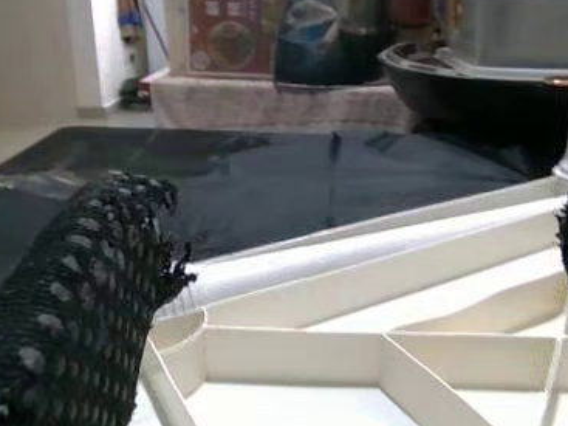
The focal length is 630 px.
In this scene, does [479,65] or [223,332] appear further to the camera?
[479,65]

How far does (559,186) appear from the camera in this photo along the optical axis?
53.6cm

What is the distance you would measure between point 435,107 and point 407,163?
17.6 cm

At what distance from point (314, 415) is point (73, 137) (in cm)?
61.0

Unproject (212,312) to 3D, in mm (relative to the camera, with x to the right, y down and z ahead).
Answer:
(-40, 55, 360)

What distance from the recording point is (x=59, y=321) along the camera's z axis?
0.067 m

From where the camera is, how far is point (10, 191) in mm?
634

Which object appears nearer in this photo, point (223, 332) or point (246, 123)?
point (223, 332)

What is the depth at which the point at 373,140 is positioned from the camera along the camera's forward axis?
2.519ft

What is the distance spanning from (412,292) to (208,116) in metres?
0.818

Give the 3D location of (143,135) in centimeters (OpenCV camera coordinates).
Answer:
(-18.1, -10.0, 81.5)

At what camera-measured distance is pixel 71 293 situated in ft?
0.231

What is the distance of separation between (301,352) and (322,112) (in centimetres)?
84.8

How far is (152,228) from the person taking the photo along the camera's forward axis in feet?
0.300

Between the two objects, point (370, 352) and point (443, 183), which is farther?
point (443, 183)

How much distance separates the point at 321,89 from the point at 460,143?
1.366 ft

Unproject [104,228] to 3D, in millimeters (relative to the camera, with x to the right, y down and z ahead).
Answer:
(-22, 2, 80)

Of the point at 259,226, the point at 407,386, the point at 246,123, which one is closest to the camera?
the point at 407,386

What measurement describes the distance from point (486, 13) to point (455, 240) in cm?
39.3

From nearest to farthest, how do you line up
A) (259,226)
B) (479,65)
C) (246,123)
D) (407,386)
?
(407,386), (259,226), (479,65), (246,123)

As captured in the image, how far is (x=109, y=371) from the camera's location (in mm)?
76

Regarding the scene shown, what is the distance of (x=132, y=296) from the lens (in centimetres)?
8.2

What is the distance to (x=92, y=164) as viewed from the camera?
0.707 m
